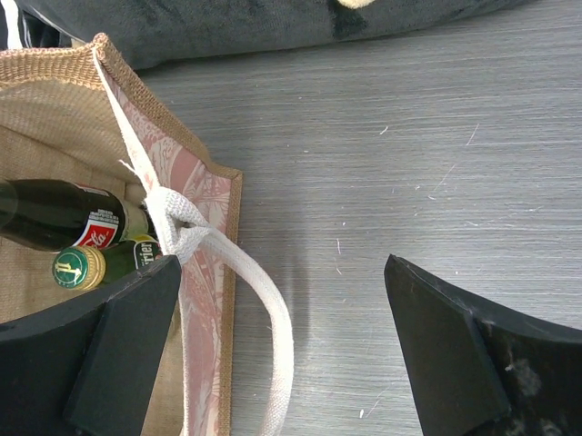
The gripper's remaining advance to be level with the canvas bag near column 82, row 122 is 0.135 m.
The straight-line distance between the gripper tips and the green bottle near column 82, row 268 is 0.138 m.
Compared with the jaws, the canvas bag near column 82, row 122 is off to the left.
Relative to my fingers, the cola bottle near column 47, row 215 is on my left.
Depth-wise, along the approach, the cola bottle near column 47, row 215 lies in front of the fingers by 0.073 m.
